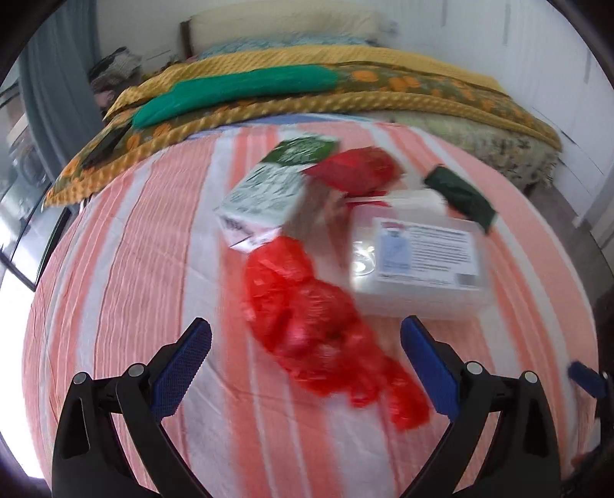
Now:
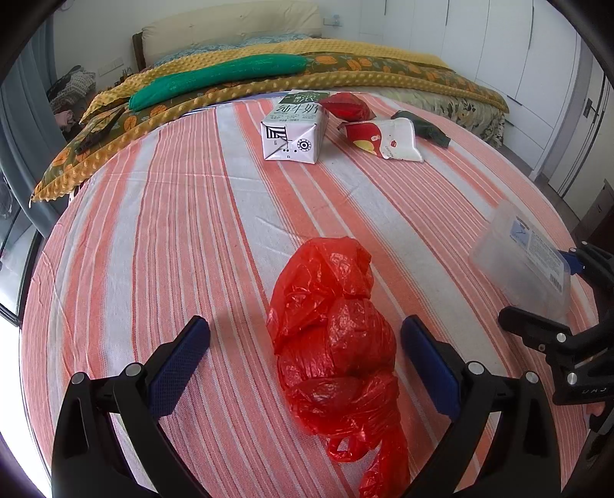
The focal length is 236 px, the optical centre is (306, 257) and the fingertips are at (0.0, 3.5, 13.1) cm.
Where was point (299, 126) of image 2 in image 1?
[258, 224]
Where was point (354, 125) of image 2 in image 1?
[358, 204]
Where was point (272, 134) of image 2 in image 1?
[230, 225]
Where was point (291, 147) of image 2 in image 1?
[255, 242]
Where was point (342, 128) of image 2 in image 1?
[341, 206]
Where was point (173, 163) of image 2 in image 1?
[147, 222]
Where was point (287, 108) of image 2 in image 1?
[263, 176]
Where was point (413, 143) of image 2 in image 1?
[438, 230]
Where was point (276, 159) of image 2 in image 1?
[241, 250]
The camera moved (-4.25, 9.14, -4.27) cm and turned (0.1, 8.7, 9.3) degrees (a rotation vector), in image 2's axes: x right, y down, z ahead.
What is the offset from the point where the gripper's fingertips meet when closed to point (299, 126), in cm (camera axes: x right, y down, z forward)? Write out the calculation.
Same point in image 1: (258, 224)
Lens distortion: too large to triangulate
Depth by eye ≈ 16.5 cm
Right of the camera ≈ -0.5 cm
Down from the camera ≈ -10.3 cm
From the fingertips = (right, down, depth) − fingertips = (-0.5, -10.3, 16.5) − (0.0, 3.5, 13.1) = (-0.5, -13.8, 3.4) cm
If I closed now, would that point be between the fingertips? no
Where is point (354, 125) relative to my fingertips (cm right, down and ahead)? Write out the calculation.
Same point in image 1: (358, 204)
Lens distortion: too large to triangulate
Depth by eye ≈ 20.5 cm
Right of the camera ≈ 4.8 cm
Down from the camera ≈ -13.1 cm
From the fingertips = (right, down, depth) − fingertips = (4.8, -13.1, 20.5) − (0.0, 3.5, 13.1) = (4.8, -16.6, 7.4) cm
If I closed now, would that point be between the fingertips? no
